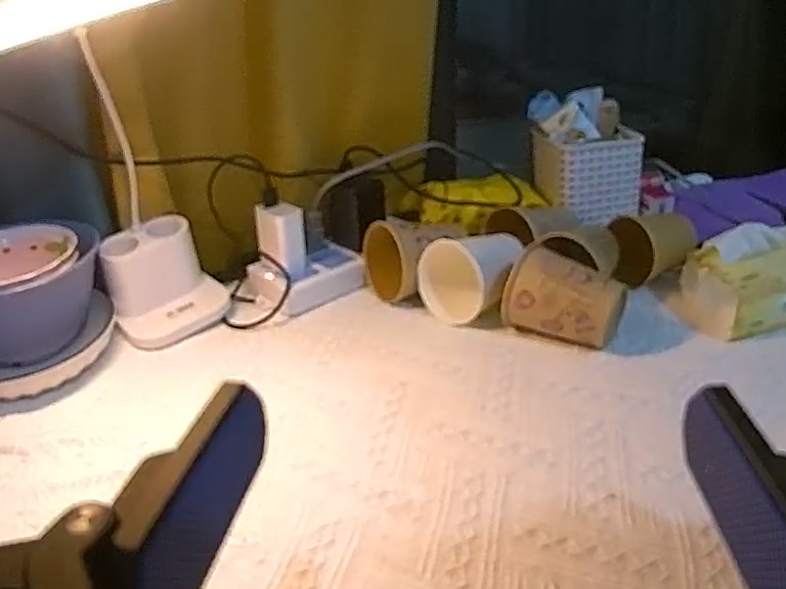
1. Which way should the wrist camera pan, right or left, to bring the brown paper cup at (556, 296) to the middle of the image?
right
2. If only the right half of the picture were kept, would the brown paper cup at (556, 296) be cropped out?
no
